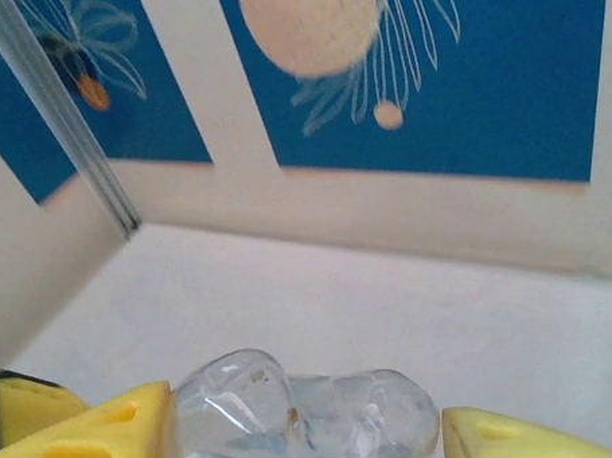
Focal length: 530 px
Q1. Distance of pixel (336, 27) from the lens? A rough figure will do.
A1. ~596 millimetres

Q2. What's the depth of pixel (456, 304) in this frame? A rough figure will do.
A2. ~671 millimetres

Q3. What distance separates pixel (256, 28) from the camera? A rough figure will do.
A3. ~644 millimetres

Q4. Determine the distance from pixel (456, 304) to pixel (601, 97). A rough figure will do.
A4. ~292 millimetres

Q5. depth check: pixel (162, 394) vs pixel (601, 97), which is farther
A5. pixel (601, 97)

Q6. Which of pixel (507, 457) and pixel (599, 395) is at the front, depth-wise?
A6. pixel (507, 457)

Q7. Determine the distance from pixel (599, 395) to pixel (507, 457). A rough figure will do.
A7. ~555 millimetres

